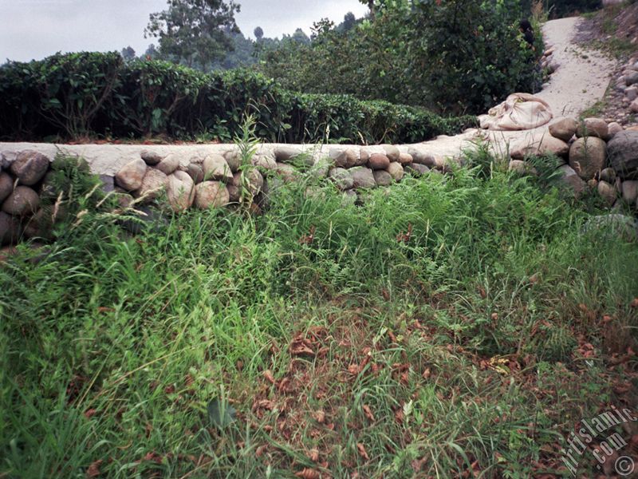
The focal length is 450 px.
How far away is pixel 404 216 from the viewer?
3734 millimetres

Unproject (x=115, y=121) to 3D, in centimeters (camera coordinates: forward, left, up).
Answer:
(491, 222, 128)

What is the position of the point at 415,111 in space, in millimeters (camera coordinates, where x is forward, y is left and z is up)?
(7805, -1682, 2222)

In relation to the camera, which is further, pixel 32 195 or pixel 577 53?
pixel 577 53

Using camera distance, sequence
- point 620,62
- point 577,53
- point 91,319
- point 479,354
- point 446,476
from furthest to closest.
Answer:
point 577,53 → point 620,62 → point 479,354 → point 91,319 → point 446,476

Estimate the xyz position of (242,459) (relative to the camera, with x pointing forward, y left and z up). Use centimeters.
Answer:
(206, 35, -101)

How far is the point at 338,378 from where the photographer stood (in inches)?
99.7

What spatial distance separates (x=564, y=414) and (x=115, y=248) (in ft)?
9.45

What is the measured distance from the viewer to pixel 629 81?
7.26m

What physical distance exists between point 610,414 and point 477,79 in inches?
323

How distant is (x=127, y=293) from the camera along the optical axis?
2820 millimetres

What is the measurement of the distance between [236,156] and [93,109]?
180cm

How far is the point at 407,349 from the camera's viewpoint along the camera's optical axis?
8.96 feet

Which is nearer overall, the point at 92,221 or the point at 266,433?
the point at 266,433

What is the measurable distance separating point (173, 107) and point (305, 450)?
4.10 metres

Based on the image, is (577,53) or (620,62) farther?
(577,53)

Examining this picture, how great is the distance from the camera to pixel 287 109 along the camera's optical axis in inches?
221

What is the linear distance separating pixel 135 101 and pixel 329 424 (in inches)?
164

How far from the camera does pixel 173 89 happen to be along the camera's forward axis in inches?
193

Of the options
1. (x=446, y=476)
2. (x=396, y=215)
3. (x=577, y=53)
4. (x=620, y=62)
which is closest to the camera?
(x=446, y=476)

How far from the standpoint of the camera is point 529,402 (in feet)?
8.14

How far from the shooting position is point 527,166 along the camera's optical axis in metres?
4.92

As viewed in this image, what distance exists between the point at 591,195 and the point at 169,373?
15.2 ft
